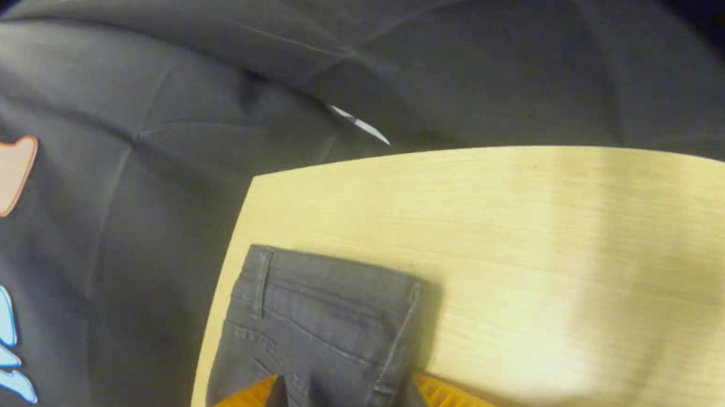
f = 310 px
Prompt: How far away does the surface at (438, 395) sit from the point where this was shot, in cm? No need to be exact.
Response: 10cm

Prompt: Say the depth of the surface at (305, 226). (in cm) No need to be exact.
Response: 28cm

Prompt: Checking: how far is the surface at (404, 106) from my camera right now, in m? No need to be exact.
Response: 0.45m

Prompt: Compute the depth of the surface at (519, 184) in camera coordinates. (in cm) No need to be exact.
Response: 14cm

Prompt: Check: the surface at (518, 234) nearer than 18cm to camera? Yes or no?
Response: Yes

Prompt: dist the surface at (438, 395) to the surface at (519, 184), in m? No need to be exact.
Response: 0.12m

